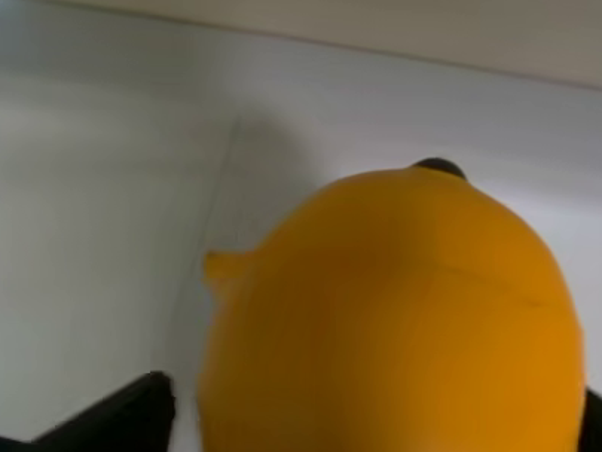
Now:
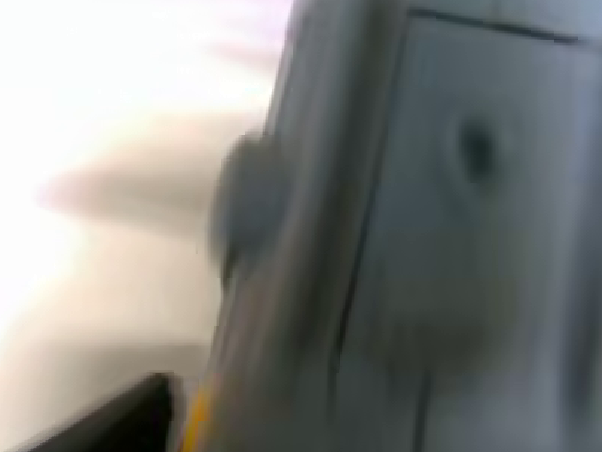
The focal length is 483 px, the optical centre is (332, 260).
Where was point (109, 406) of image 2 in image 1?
on the gripper
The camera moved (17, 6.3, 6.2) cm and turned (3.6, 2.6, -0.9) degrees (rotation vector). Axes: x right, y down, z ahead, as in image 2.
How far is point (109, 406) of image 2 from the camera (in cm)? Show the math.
Match in image 1: it moves with the camera, so can't triangulate
Depth ≈ 9.2 cm
